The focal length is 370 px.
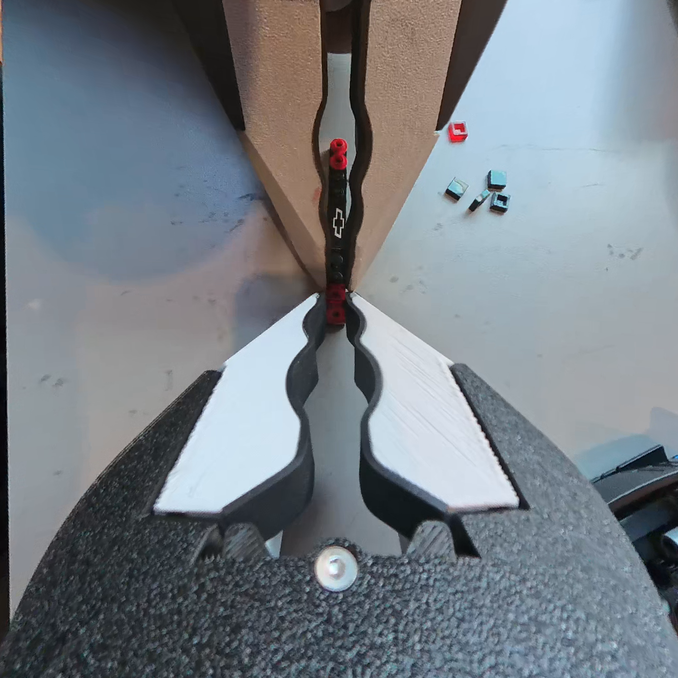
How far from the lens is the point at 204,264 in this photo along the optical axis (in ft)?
0.526

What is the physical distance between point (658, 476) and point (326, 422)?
0.393 feet

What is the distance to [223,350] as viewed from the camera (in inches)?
6.07

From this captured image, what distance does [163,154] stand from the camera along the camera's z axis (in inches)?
6.63

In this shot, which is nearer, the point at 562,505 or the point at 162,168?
the point at 562,505

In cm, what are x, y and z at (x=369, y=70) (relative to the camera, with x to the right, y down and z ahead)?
(0.9, -7.6, 10.3)

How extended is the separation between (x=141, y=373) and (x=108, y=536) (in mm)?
102

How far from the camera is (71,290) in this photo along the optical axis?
154mm

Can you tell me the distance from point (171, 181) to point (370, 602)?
178 millimetres

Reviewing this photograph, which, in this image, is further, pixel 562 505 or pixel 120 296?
pixel 120 296

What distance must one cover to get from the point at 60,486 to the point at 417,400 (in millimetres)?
142

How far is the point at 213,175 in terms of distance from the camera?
168mm

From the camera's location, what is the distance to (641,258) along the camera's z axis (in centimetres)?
17.5

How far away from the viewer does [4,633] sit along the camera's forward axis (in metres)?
0.204

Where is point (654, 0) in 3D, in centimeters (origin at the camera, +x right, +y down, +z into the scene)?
(17.9, -19.3, 20.5)

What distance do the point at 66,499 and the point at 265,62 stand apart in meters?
0.165

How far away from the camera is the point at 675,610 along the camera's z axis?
0.098 meters

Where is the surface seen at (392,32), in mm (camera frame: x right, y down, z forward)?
(15, -84, 99)

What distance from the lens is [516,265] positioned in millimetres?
171

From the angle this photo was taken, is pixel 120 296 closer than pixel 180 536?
No

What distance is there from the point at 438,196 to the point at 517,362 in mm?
86
